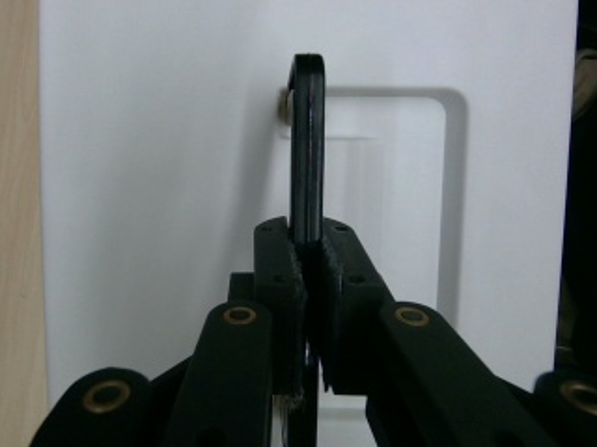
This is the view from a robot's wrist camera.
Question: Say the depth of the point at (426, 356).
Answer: Approx. 6.5 cm

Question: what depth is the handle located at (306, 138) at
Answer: Approx. 9.4 cm

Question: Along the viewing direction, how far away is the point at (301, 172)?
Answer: Approx. 9.5 cm

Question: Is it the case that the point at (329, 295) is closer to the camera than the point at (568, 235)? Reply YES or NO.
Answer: YES

